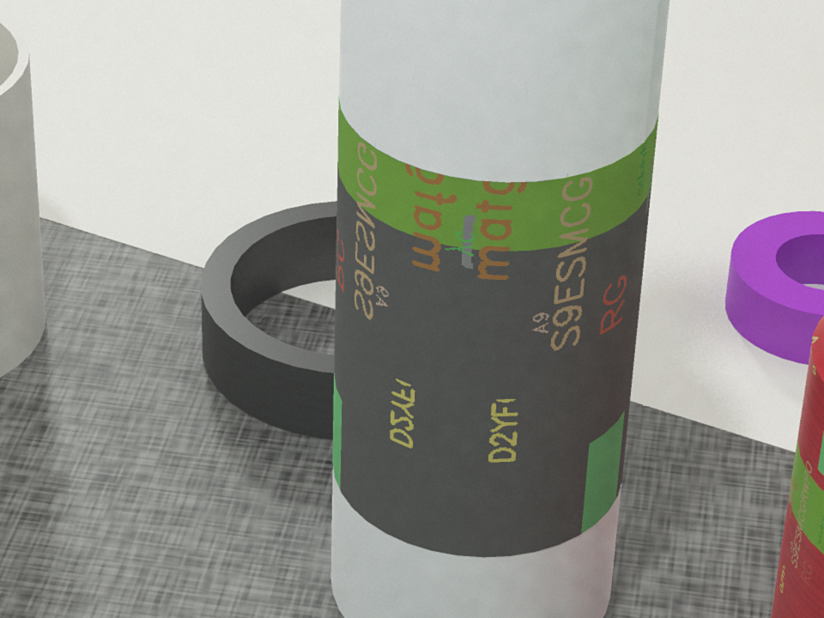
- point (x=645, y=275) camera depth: 81 cm
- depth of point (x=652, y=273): 81 cm
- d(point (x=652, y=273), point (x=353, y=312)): 22 cm
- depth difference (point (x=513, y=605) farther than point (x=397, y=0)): 9 cm
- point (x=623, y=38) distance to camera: 55 cm
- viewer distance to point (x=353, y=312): 61 cm
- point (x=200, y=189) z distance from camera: 84 cm
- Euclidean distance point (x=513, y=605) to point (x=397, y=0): 17 cm
